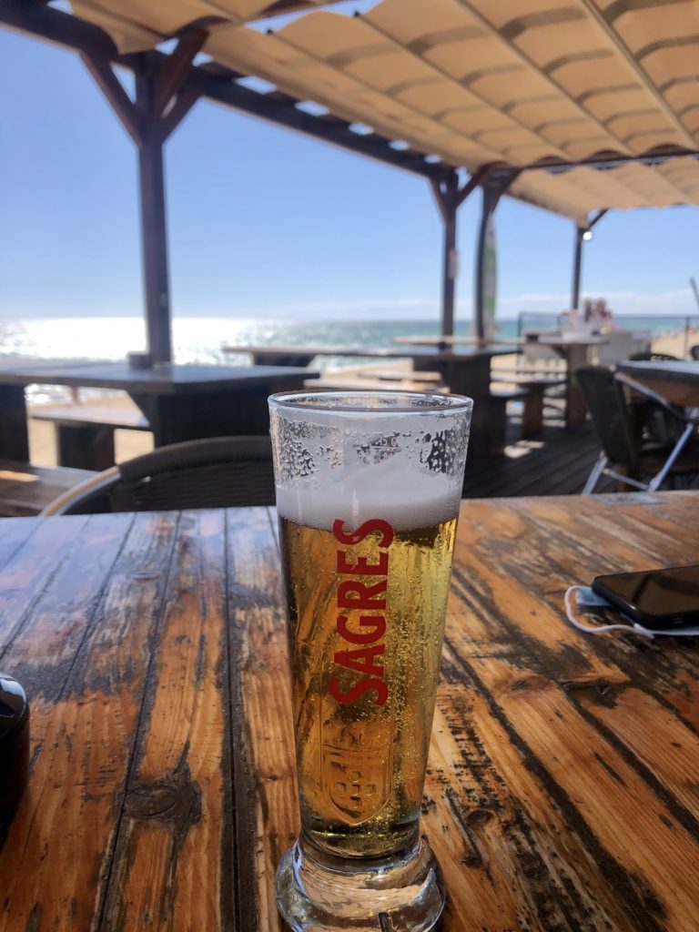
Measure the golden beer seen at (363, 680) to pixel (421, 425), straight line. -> As the crow flies, the golden beer seen at (363, 680) to pixel (421, 425) is 99 millimetres.
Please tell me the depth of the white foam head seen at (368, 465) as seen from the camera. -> From the viewpoint of this photo, the white foam head seen at (368, 465) is 365 millimetres away.
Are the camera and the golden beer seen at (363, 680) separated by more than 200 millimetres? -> Yes.
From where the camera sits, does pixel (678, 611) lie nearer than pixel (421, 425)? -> No.
